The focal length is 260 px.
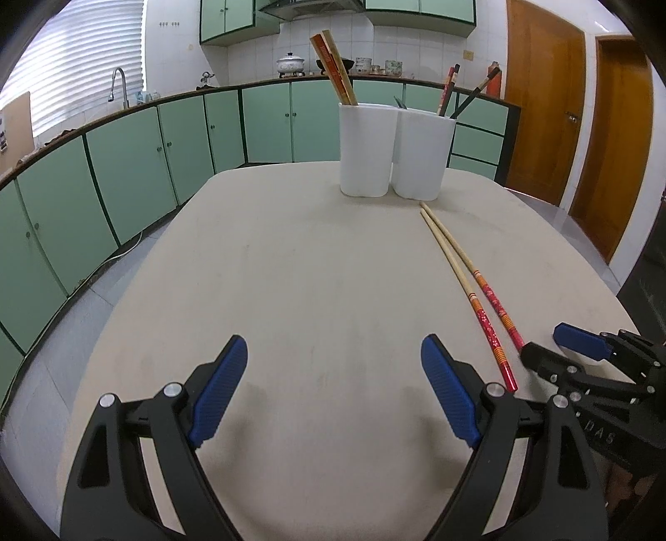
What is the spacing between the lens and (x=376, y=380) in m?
0.138

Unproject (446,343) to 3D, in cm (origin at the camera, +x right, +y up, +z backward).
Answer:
(7.5, -4.8, -15.6)

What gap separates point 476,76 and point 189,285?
2.477 metres

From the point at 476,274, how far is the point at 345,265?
0.393ft

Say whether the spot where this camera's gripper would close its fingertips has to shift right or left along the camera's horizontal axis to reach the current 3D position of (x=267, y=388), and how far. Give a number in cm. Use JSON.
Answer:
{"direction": "left", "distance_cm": 3.8}

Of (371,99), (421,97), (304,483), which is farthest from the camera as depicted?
(371,99)

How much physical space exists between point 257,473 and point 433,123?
0.361 m

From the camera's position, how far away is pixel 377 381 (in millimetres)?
138

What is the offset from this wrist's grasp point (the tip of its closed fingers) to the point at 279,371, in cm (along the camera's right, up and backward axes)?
(-3.3, -2.4, -1.2)

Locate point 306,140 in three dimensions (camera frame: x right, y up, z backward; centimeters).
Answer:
(-22.1, 103.4, -181.2)

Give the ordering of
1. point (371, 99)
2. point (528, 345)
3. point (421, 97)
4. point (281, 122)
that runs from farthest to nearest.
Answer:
point (281, 122)
point (371, 99)
point (421, 97)
point (528, 345)

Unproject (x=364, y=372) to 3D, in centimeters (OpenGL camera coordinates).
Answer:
(1.8, -5.9, -14.2)

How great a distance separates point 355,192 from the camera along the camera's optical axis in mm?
327

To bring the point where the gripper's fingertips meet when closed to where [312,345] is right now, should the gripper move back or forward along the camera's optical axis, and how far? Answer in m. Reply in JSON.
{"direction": "forward", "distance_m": 0.027}

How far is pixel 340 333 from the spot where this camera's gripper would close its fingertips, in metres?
0.035

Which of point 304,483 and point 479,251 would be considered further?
point 479,251

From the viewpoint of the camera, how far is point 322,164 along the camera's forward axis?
0.445 metres

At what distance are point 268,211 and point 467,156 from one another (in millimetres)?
1744

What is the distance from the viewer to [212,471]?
0.091 m

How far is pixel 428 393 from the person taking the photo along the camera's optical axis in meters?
0.130

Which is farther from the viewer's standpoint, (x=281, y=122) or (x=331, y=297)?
(x=281, y=122)

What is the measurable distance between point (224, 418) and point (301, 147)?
206.0 centimetres

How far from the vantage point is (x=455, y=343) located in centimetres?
15.6

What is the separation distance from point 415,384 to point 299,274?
0.410ft

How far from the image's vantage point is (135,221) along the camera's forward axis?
1.124 m

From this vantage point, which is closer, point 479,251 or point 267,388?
point 267,388

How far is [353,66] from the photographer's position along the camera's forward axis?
5.048ft
